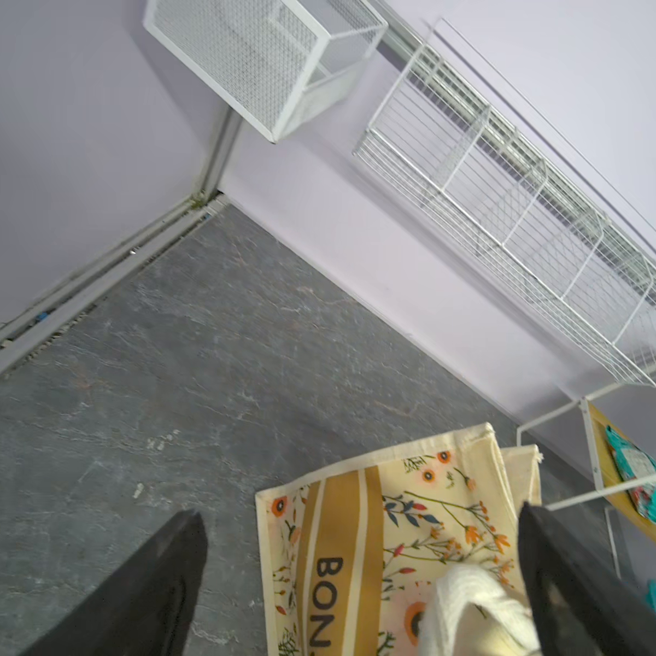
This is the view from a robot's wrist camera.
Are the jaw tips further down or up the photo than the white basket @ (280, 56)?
down

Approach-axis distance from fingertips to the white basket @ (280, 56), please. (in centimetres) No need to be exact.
31 cm

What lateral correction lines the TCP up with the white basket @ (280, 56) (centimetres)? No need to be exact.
left 6 cm

